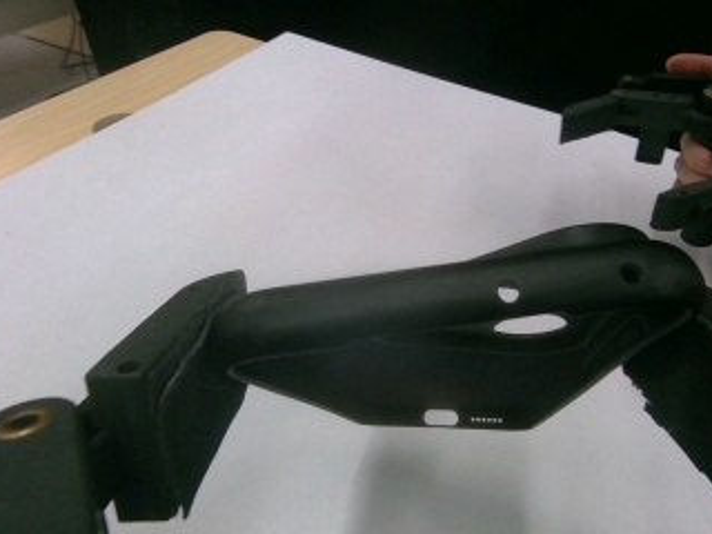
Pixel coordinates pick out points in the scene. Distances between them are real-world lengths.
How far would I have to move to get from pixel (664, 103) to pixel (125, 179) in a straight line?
372 millimeters.
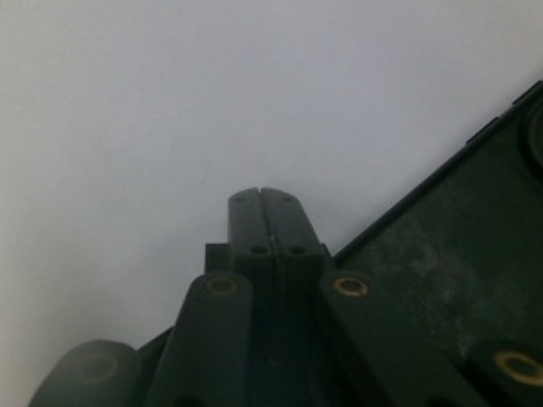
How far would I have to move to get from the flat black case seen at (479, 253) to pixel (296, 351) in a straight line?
41 millimeters.
